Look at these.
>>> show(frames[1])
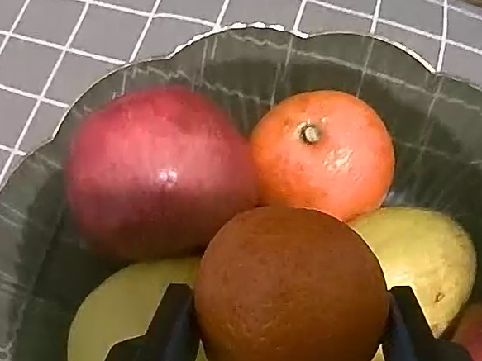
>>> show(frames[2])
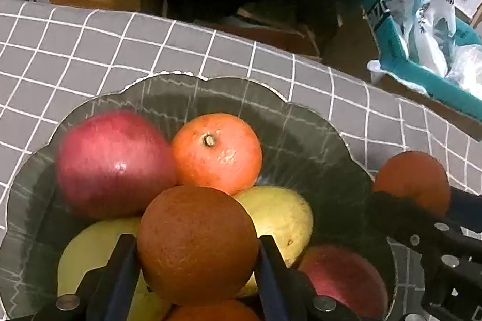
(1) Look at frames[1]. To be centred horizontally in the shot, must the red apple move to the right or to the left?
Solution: right
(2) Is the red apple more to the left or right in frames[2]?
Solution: left
